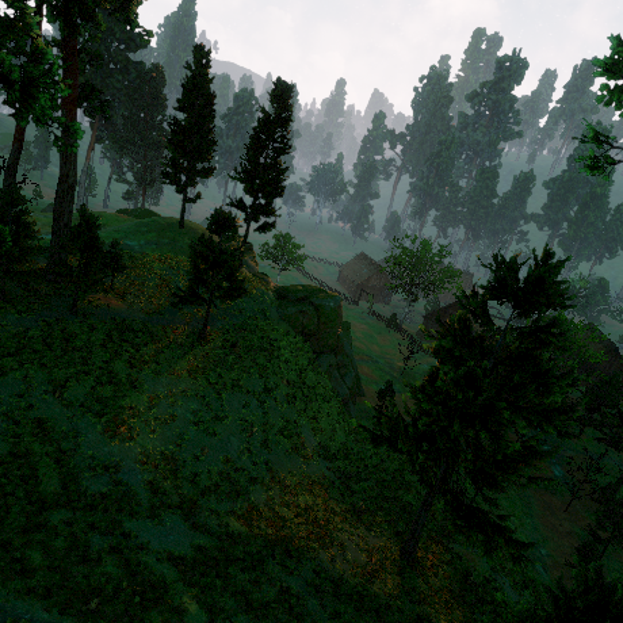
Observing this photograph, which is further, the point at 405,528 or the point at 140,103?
the point at 140,103

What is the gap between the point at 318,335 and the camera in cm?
3696

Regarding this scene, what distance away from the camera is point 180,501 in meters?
18.4

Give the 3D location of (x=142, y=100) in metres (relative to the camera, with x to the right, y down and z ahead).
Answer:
(-29.31, -36.43, 71.50)

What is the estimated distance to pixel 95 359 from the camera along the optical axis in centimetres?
2179

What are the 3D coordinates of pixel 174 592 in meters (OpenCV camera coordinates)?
(-4.16, 8.36, 12.99)

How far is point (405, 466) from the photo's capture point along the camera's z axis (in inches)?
1370

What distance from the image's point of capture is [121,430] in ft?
63.4

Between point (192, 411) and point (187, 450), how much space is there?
253 cm

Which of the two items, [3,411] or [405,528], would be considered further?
[405,528]

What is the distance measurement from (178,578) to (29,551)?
4.60 m

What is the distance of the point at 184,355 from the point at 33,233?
419 inches

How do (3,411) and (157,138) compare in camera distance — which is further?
(157,138)

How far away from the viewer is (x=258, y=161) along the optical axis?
35481 millimetres

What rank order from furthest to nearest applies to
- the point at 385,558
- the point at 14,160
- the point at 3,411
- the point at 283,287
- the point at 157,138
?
the point at 157,138 > the point at 283,287 > the point at 14,160 > the point at 385,558 > the point at 3,411

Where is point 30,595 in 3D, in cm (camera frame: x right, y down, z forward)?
(-741, 743, 1113)

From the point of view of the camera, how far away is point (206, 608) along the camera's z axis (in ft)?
43.0

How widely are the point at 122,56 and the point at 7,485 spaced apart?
81.3 meters

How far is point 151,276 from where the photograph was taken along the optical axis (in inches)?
1319

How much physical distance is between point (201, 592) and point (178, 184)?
34485mm

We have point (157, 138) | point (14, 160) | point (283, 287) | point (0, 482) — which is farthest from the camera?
point (157, 138)

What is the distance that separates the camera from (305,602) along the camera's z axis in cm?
1589

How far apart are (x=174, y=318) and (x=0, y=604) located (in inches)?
776
